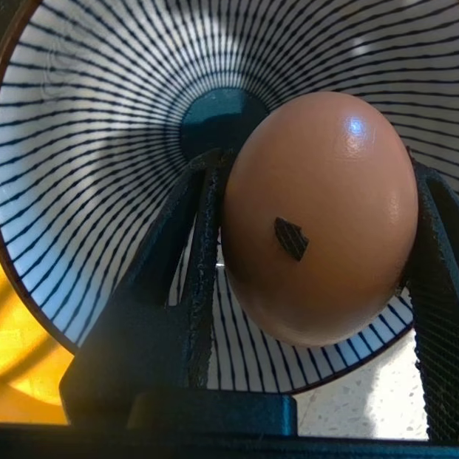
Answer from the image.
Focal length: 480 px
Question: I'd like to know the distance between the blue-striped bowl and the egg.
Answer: approximately 0.061 m

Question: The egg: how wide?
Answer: approximately 0.040 m

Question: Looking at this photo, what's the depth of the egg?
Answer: approximately 0.089 m

